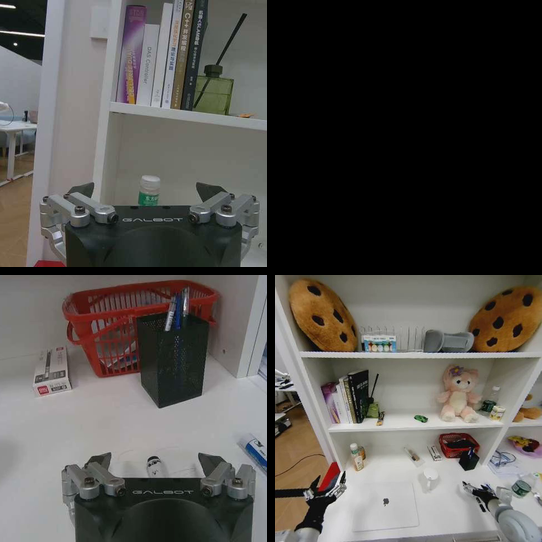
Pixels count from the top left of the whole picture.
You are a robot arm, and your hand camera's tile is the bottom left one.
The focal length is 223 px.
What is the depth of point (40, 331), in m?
0.476
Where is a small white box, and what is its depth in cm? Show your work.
Location: (52, 371)
Edges: (34, 373), (68, 369)
Size in pixels = √((68 − 34)² + (373 − 369)²) = 34 px
Physical size ≈ 5.7 cm
Distance = focal length × physical size / size in pixels = 223 × 5.7 / 34 = 37.4 cm
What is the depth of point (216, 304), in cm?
37.8
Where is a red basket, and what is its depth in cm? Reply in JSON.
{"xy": [119, 321], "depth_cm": 31.4}
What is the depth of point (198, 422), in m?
0.289
